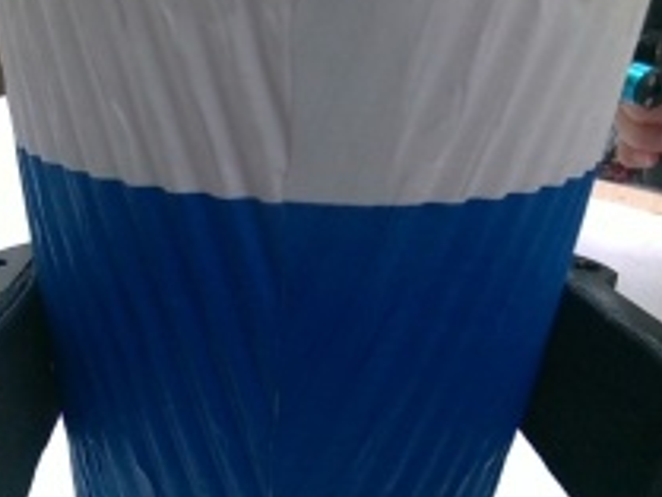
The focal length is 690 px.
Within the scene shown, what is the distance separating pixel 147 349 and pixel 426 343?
0.03 metres

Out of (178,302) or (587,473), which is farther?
(587,473)

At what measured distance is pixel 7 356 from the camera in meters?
0.07

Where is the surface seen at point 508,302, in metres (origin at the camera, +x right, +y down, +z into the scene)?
(0.017, 0.005, 0.072)

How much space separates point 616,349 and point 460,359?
24 millimetres

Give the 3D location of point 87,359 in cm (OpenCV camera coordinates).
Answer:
(-2.7, 1.2, 7.2)

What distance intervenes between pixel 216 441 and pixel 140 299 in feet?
0.05

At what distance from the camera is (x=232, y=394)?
65mm

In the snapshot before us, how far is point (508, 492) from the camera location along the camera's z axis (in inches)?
9.82

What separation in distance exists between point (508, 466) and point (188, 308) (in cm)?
22.6

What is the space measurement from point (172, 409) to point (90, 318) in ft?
0.04

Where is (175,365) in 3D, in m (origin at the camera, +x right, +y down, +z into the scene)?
(-0.015, 0.011, 0.066)

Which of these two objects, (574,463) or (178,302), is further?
(574,463)

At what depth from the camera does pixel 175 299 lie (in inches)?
2.48

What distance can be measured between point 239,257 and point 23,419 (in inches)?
1.57

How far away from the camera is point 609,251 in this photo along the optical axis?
463 millimetres

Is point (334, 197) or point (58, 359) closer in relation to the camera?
point (334, 197)

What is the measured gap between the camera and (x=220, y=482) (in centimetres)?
6.9

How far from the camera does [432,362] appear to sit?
0.07 metres

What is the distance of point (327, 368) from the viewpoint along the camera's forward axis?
64 millimetres

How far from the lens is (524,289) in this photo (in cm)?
7.3
